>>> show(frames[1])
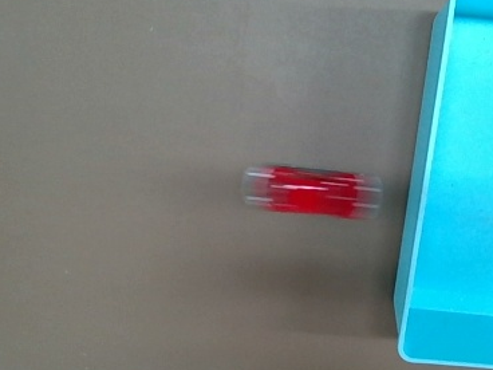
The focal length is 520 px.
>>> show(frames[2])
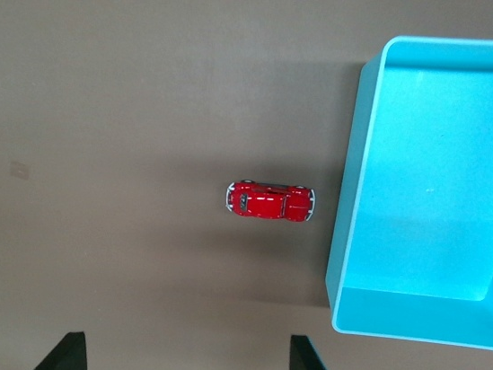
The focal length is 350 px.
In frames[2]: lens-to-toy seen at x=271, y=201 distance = 0.43 metres
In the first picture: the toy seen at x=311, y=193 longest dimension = 0.14 metres
